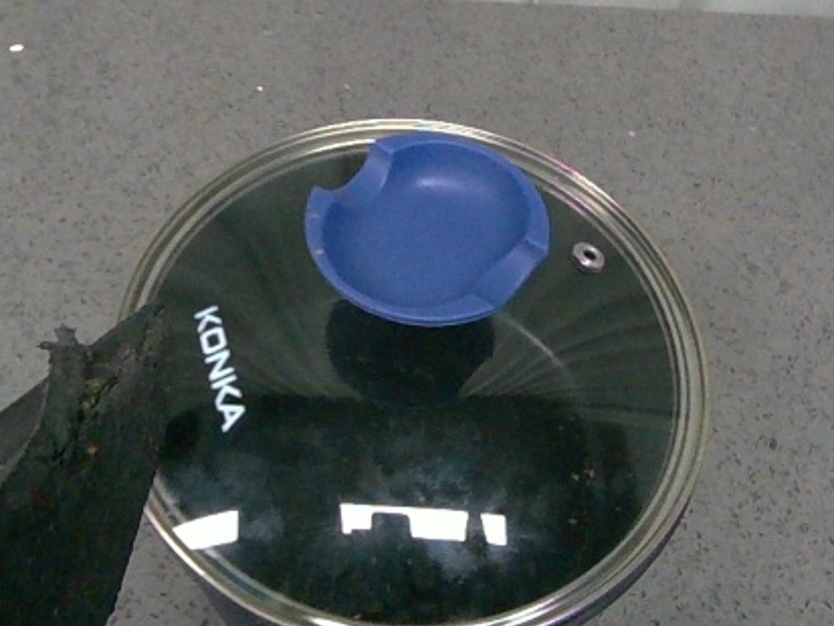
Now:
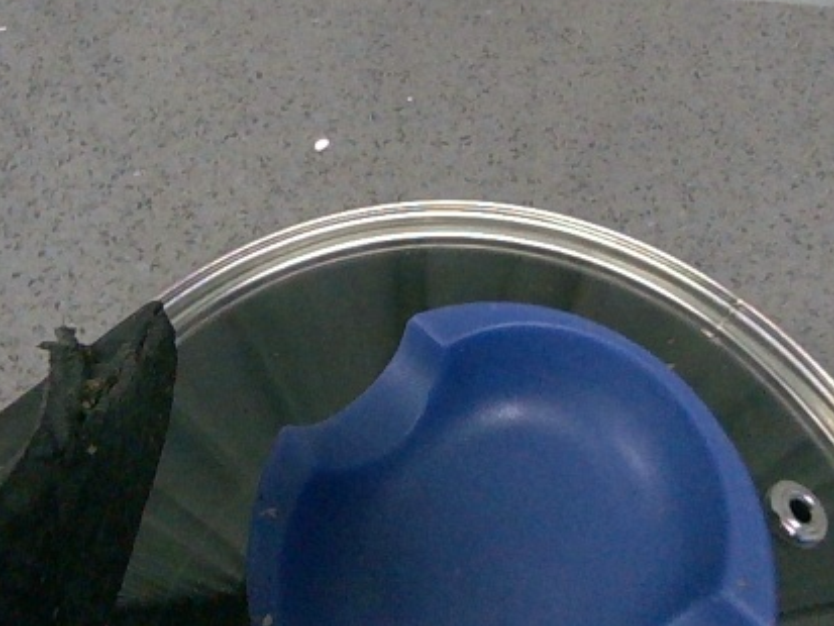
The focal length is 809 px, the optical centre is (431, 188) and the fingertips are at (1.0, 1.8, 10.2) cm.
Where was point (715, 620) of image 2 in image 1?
[522, 249]
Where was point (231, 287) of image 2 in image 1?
[241, 182]
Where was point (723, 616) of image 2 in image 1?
[525, 246]
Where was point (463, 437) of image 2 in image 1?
[404, 193]
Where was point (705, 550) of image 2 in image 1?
[520, 227]
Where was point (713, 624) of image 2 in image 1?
[521, 251]
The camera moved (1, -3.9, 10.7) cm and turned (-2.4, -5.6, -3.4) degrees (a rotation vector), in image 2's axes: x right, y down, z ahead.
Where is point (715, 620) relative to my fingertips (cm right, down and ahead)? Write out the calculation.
Match in image 1: (522, 249)
Lens distortion: small
Corrected for the turn = (522, 249) rotated by (2.4, 5.6, 3.4) degrees = (600, 223)
Disparity in y = 223 − 620 = -397 px
Pixels from centre = 223 − 188 = 35 px
Depth = (focal length × move down − pixels from centre × move ahead) / disparity = (809 × (-3.9) − 35 × 10.7) / (-397) = (-3155.1 − 374.5) / (-397) = -3529.6 / (-397) = 8.9 cm
Right of the camera = (x − centre x) × depth / focal length = (715 − 431) × 8.9 / 809 = 3.1 cm
Down from the camera = (y − centre y) × depth / focal length = (620 − 188) × 8.9 / 809 = 4.8 cm
Offset = (right, down, depth) − fingertips = (3.1, 4.8, 8.9) − (1.0, 1.8, 10.2) = (2.1, 3.0, -1.3) cm
Would closing now pinch that exact spot? no
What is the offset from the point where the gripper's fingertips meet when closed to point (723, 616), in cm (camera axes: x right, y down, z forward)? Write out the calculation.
Match in image 1: (525, 246)
Lens distortion: small
Corrected for the turn = (525, 246) rotated by (2.4, 5.6, 3.4) degrees = (603, 221)
Disparity in y = 221 − 616 = -395 px
Pixels from centre = 221 − 188 = 33 px
Depth = (focal length × move down − pixels from centre × move ahead) / disparity = (809 × (-3.9) − 33 × 10.7) / (-395) = (-3155.1 − 353.1) / (-395) = -3508.2 / (-395) = 8.9 cm
Right of the camera = (x − centre x) × depth / focal length = (723 − 431) × 8.9 / 809 = 3.2 cm
Down from the camera = (y − centre y) × depth / focal length = (616 − 188) × 8.9 / 809 = 4.7 cm
Offset = (right, down, depth) − fingertips = (3.2, 4.7, 8.9) − (1.0, 1.8, 10.2) = (2.2, 2.9, -1.3) cm
Would closing now pinch that exact spot? no
